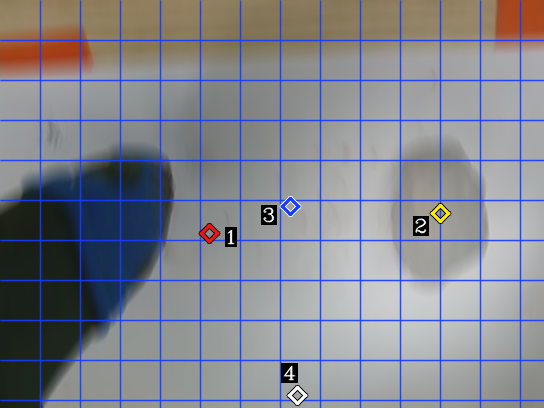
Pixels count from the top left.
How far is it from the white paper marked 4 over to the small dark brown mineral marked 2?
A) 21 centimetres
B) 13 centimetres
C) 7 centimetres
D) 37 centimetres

C)

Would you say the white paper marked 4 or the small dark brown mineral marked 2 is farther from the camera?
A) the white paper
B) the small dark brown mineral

A)

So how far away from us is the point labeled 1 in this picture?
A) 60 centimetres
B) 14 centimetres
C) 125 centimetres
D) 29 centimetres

B)

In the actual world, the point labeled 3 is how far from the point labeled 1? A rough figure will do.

2 centimetres

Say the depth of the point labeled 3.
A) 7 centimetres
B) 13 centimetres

B)

